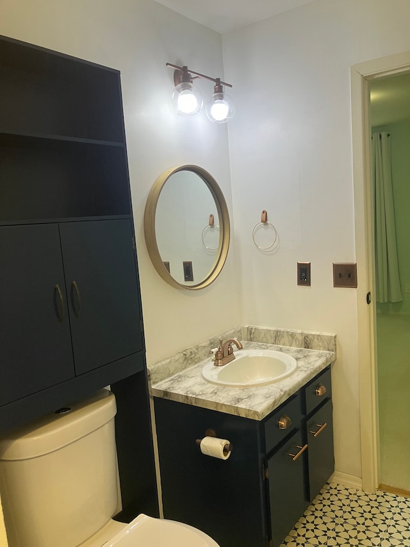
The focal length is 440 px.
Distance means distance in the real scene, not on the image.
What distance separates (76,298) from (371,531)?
166 cm

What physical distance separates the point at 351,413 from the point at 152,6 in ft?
7.14

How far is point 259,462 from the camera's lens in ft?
5.41

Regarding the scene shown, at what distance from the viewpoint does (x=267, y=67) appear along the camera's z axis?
2.28 m

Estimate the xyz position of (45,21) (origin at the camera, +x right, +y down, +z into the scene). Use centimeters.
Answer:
(-57, -90, 156)

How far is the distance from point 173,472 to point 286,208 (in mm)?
1399

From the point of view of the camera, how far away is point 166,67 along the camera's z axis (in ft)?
6.67

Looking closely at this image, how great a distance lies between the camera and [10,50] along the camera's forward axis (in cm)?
134

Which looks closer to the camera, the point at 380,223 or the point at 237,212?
the point at 237,212

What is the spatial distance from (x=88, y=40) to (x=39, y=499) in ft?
5.40

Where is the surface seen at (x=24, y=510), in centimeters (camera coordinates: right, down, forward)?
(-55, 72, 134)

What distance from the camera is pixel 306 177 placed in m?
2.23

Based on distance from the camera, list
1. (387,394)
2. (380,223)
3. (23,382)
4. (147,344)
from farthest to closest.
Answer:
(380,223) → (387,394) → (147,344) → (23,382)

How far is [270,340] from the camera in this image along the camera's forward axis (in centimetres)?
244

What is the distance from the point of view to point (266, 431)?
1.68m

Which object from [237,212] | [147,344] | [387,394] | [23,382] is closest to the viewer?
[23,382]

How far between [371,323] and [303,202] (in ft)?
2.29

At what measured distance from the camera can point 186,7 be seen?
6.72 feet

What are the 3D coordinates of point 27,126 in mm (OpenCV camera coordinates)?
(-615, -510, 1512)

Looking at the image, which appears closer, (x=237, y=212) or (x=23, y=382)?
(x=23, y=382)

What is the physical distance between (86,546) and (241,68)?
7.50 feet

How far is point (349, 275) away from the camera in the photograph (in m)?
2.17
